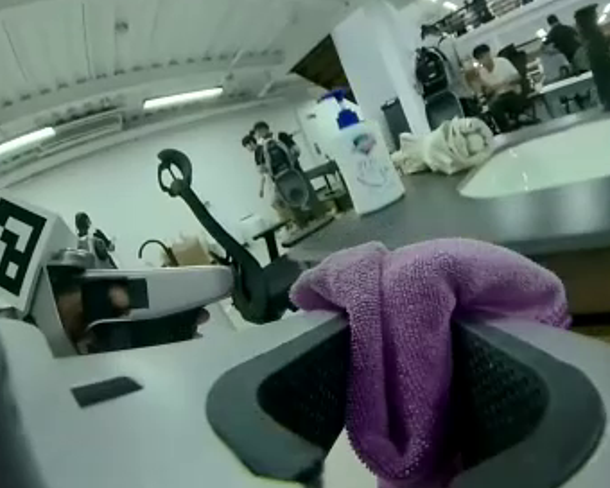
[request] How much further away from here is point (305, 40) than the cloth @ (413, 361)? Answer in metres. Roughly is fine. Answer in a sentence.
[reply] It's 3.3 m deeper.
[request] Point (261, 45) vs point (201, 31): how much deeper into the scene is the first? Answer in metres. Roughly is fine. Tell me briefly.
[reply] About 0.8 m.
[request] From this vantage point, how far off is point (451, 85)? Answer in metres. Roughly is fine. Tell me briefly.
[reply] Close to 1.6 m.
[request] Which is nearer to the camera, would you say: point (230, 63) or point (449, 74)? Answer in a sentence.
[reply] Point (449, 74) is the nearer one.
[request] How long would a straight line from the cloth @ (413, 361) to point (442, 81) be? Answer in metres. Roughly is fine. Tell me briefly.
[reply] About 2.2 m, straight-line.
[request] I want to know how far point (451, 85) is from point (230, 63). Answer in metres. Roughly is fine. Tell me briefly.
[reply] Straight line: 3.3 m.
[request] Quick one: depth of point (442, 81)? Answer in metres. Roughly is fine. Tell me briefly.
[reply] Roughly 1.6 m.
